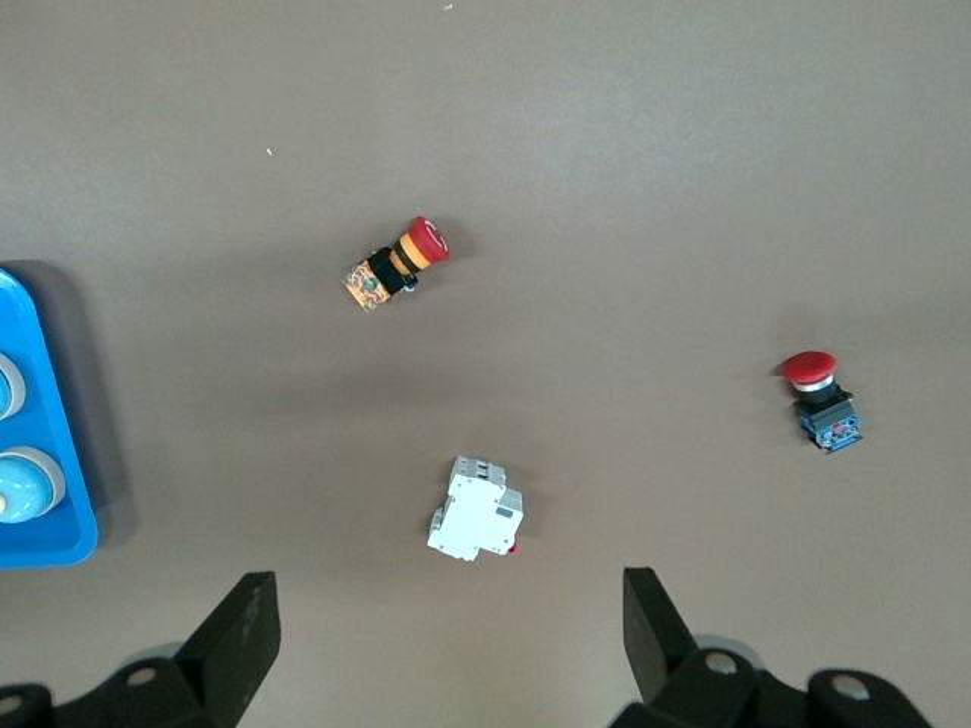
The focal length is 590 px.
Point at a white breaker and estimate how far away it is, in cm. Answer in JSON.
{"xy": [477, 511], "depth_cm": 48.6}
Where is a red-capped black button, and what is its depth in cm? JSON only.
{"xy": [821, 401], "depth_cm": 45.9}
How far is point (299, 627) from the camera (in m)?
0.567
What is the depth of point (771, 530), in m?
0.526
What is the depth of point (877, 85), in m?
0.417
